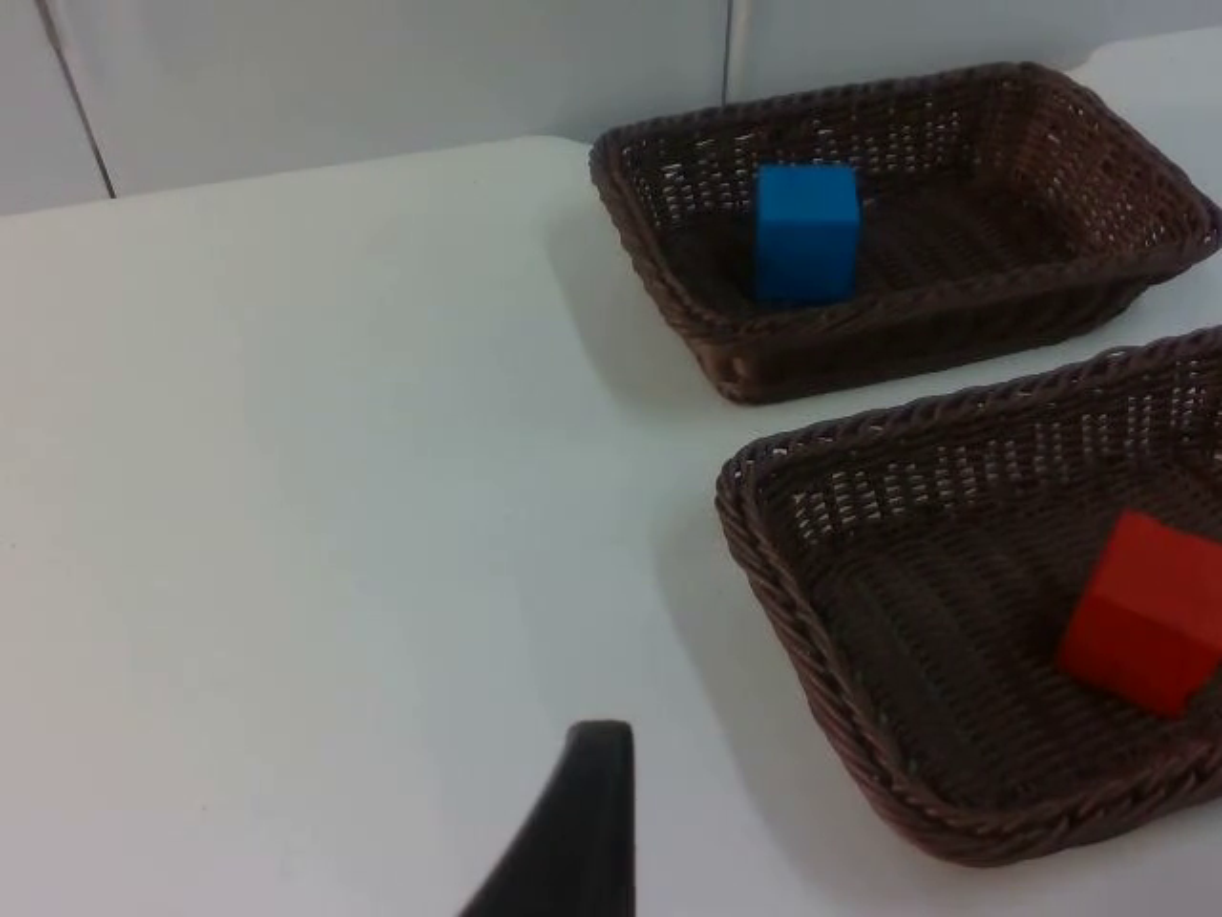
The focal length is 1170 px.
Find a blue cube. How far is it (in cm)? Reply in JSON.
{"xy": [808, 214], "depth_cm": 58.5}
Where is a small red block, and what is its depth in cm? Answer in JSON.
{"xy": [1142, 639], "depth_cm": 43.2}
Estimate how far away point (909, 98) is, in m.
0.671
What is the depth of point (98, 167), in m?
0.697
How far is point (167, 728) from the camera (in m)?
0.462
